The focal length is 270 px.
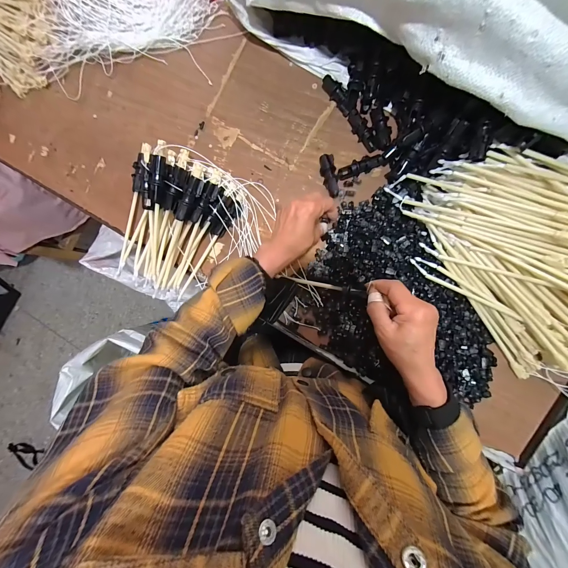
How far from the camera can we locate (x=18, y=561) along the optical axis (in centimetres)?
12.4

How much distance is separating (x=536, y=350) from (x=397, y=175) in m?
0.317

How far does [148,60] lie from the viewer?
46.8cm

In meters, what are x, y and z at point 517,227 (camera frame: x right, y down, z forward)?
(0.297, -0.072, 0.340)

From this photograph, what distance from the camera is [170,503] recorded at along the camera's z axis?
0.540ft

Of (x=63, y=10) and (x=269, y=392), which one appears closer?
(x=269, y=392)

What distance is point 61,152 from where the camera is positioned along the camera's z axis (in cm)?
49.8

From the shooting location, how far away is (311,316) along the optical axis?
433 millimetres

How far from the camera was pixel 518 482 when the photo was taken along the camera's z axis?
44.4 cm

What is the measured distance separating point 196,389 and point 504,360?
42.7 cm

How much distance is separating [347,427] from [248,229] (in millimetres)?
324

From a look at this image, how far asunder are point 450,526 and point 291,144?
506mm

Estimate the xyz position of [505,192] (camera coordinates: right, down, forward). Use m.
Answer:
(0.277, -0.114, 0.334)

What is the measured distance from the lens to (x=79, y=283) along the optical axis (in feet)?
4.058

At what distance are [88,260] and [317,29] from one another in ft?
2.058

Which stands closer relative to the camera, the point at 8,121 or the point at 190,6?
the point at 190,6

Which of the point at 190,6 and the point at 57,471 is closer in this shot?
the point at 57,471

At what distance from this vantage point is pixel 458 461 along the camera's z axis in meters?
0.281

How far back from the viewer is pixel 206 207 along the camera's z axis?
1.357 feet

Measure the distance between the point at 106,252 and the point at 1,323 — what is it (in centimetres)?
115.8

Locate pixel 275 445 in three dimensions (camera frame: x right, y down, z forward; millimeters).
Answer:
(-6, 121, 200)

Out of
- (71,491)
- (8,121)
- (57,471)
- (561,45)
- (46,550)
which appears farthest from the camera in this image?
(8,121)

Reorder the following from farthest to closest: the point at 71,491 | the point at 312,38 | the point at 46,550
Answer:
the point at 312,38 → the point at 71,491 → the point at 46,550
